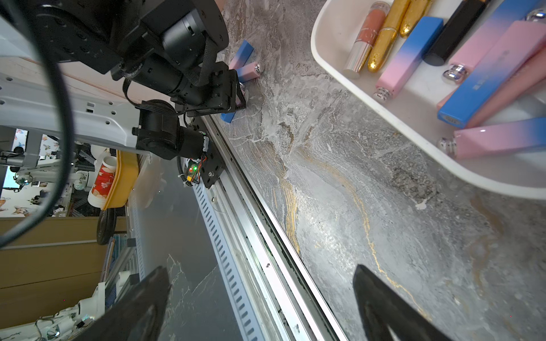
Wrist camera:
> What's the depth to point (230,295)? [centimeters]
33.1 cm.
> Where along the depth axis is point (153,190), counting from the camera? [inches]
25.1 in.
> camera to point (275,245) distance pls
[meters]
0.289 m.
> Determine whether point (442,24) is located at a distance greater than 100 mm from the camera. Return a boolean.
True
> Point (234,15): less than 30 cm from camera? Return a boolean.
False
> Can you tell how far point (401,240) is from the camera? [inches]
7.4 in.
